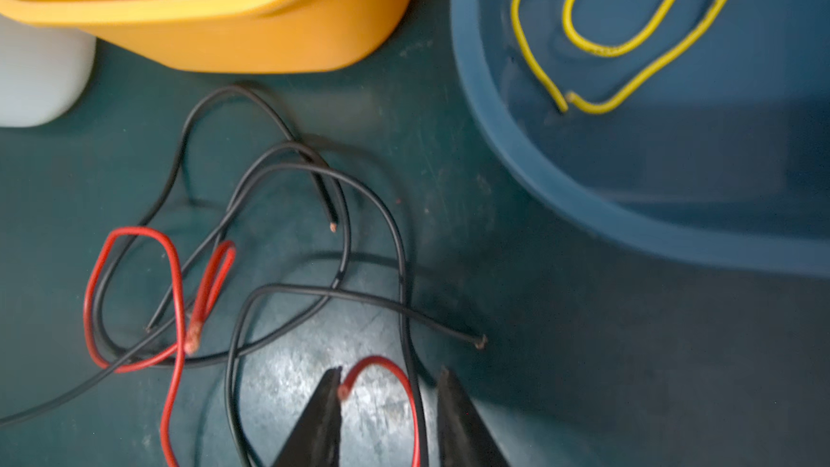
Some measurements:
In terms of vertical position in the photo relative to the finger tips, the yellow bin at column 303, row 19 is further up.
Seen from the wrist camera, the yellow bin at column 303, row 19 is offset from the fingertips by 1 inch to the left.
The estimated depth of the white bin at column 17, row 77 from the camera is 6 inches.
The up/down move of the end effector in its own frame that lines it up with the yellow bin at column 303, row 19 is 4 inches up.
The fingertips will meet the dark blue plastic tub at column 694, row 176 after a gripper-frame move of 4 inches to the right, 2 inches up and 2 inches forward.
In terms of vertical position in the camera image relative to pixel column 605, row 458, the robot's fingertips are further up.
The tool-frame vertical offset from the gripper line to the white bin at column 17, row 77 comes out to 3 inches up.
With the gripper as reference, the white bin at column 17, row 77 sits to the left.
